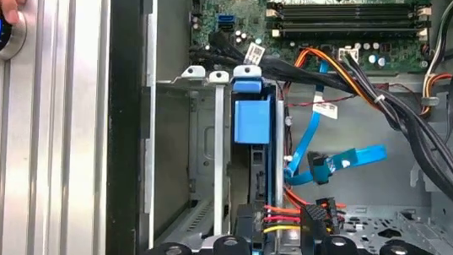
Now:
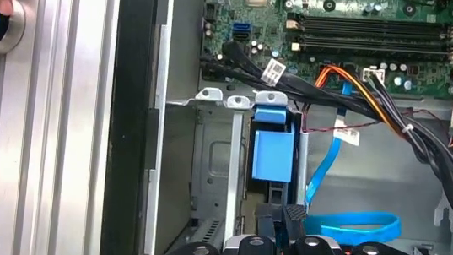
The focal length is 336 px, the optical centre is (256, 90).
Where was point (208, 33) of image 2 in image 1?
[196, 26]
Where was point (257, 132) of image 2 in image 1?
[237, 102]
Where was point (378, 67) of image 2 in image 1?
[352, 47]
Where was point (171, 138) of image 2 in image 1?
[166, 121]
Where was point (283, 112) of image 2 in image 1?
[259, 83]
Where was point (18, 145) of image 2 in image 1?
[26, 143]
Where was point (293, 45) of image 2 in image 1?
[274, 31]
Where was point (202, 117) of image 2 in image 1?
[195, 105]
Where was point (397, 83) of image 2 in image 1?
[372, 60]
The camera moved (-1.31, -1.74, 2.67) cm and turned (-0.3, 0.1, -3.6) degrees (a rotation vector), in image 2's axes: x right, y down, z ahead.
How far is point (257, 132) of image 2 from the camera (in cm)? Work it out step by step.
Match in image 1: (237, 102)
Lens distortion: small
Without the rotation = (237, 102) rotated by (0.3, -0.1, 3.6) degrees = (236, 99)
Parallax in y = 99 - 132 = -33 px
Pixels from centre = 99 - 90 = 9 px
Depth = (focal length * move down - pixels from centre * move ahead) / parallax = (336 * (-1.74) - 9 * 2.67) / (-33) = (-584.64 - 24.03) / (-33) = -608.67 / (-33) = 18.4 cm
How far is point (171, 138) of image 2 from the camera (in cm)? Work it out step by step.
Match in image 1: (166, 121)
Lens distortion: small
Without the rotation = (166, 121) rotated by (0.3, -0.1, 3.6) degrees = (164, 114)
Parallax in y = 114 - 138 = -24 px
Pixels from centre = 114 - 90 = 24 px
Depth = (focal length * move down - pixels from centre * move ahead) / parallax = (336 * (-1.74) - 24 * 2.67) / (-24) = (-584.64 - 64.08) / (-24) = -648.72 / (-24) = 27.0 cm
